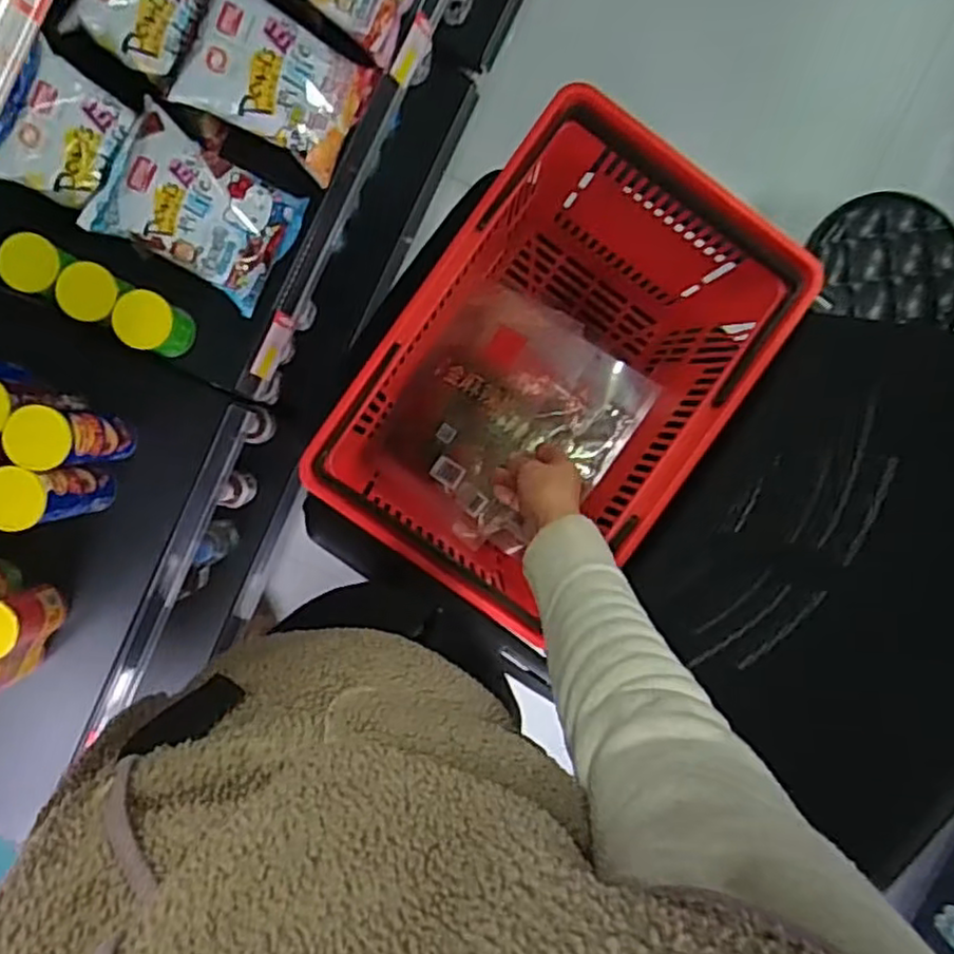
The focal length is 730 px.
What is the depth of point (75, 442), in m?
0.831
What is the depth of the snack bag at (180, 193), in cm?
92.1
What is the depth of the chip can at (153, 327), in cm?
91.7
